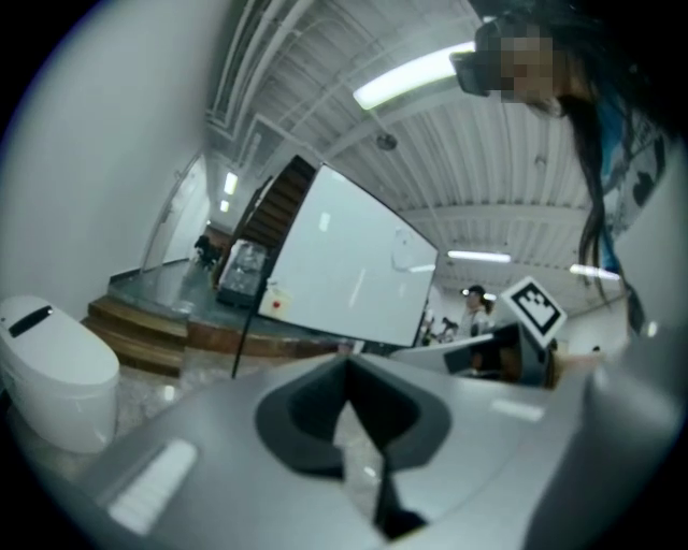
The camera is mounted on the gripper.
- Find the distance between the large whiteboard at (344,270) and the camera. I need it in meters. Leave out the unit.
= 0.927
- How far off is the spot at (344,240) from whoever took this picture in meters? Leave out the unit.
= 0.918
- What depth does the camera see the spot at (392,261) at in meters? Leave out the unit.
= 1.104
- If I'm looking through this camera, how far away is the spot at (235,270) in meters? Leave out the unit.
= 2.406
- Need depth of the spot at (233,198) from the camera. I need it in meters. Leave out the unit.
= 3.869
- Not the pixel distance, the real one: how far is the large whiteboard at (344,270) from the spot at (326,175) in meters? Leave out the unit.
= 0.565
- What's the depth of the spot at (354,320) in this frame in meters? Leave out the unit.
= 0.976
